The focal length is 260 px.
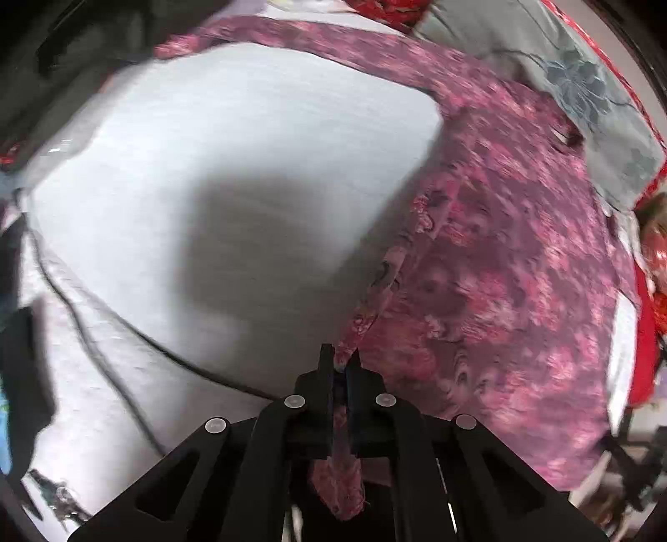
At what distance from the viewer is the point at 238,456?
0.060 m

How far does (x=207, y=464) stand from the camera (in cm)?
4.9

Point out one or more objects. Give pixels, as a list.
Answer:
- white bedsheet [229,167]
- grey floral pillow [583,84]
- black cable [96,358]
